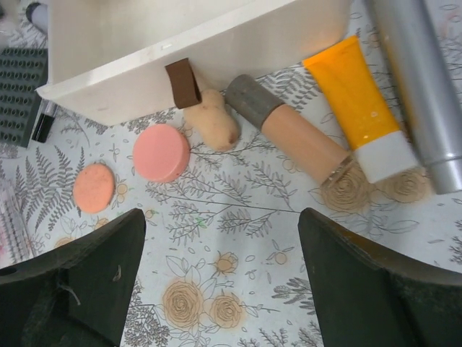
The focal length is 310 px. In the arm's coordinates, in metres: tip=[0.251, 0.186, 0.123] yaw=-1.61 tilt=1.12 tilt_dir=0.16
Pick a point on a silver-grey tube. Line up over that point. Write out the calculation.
Silver-grey tube: at (435, 119)
Going straight down, the gripper lands at: (276, 226)
Error right in the image ~ 0.115 m
Error up in the image ~ 0.066 m
Image right, in the arm's axes = (cos(yaw), sin(yaw)) = (cos(-1.61), sin(-1.61)) = (-0.039, -0.999)
Image up, in the arm's axes = (-sin(yaw), cos(yaw)) = (0.999, -0.039)
Move = error right * image right + error up * image up = 0.115 * (-0.039, -0.999) + 0.066 * (0.999, -0.039) = (0.061, -0.117) m
New position = tip + move = (0.251, 0.186) + (0.061, -0.117) = (0.312, 0.069) m
Distance to move = sqrt(0.061**2 + (-0.117)**2) = 0.132 m
Lined up before moving (within 0.02 m)? 0.132 >= 0.02, so no
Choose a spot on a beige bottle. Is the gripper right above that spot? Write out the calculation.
Beige bottle: at (318, 155)
Going straight down, the gripper lands at: (276, 226)
Error right in the image ~ 0.039 m
Error up in the image ~ 0.049 m
Image right, in the arm's axes = (cos(yaw), sin(yaw)) = (cos(-1.61), sin(-1.61)) = (-0.039, -0.999)
Image up, in the arm's axes = (-sin(yaw), cos(yaw)) = (0.999, -0.039)
Move = error right * image right + error up * image up = 0.039 * (-0.039, -0.999) + 0.049 * (0.999, -0.039) = (0.047, -0.041) m
New position = tip + move = (0.251, 0.186) + (0.047, -0.041) = (0.298, 0.145) m
Distance to move = sqrt(0.047**2 + (-0.041)**2) = 0.062 m
Lined up (within 0.02 m)? 0.062 >= 0.02, so no
